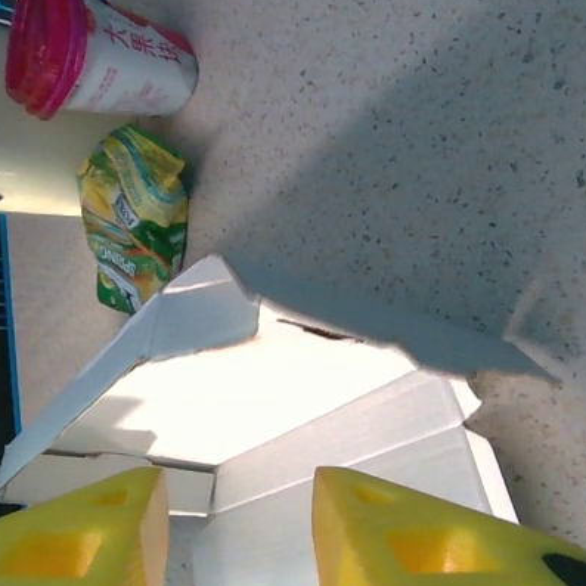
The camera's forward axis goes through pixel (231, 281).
Suppose the camera sits at the origin with axes x right, y down, z forward. Where, in inches, is the snack packet? (-2.5, -2.0, 15.0)
